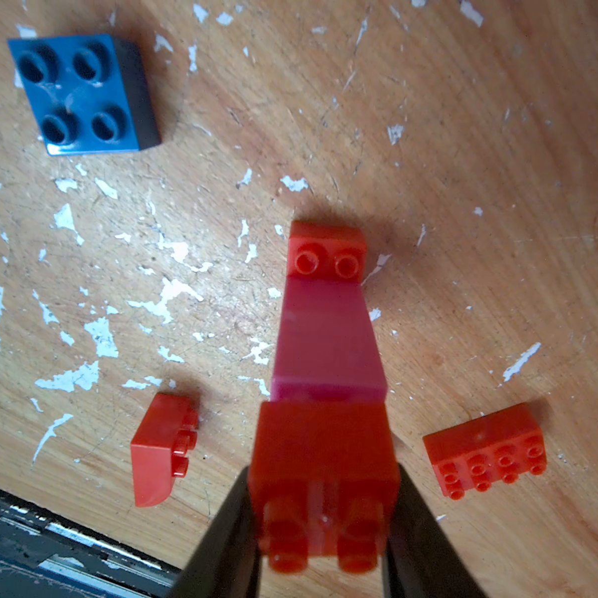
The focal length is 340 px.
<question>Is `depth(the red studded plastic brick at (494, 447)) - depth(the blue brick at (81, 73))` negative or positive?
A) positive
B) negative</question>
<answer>A</answer>
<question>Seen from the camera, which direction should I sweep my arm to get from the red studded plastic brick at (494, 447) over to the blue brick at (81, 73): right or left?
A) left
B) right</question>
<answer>A</answer>
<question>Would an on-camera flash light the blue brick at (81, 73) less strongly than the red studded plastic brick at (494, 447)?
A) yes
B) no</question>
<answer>B</answer>
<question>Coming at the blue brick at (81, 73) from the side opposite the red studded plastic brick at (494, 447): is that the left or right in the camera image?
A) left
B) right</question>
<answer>A</answer>
